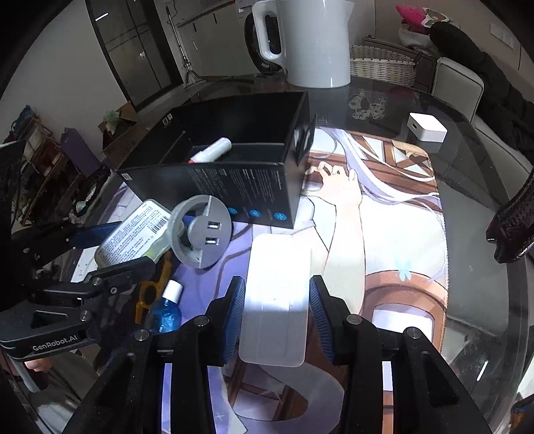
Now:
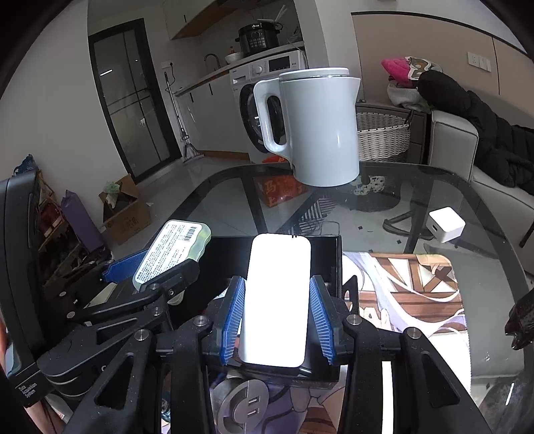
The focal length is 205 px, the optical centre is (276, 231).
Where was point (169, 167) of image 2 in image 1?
[169, 93]
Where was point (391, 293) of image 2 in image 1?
[362, 159]
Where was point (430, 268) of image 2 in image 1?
[404, 152]
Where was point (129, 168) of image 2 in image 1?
[129, 98]
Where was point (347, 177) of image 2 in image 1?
[338, 82]
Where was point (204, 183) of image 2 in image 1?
[202, 90]
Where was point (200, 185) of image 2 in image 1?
[199, 92]
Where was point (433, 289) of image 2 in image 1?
[406, 167]
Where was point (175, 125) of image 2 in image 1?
[177, 54]
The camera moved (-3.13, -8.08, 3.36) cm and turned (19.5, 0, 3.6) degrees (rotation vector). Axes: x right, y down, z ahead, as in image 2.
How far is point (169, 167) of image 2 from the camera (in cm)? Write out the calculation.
Match in image 1: (169, 93)
Lens distortion: too large to triangulate
Estimated depth ≈ 214.7 cm
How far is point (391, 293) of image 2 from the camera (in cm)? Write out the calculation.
Match in image 1: (362, 159)
Lens distortion: too large to triangulate
Estimated depth ≈ 19.1 cm
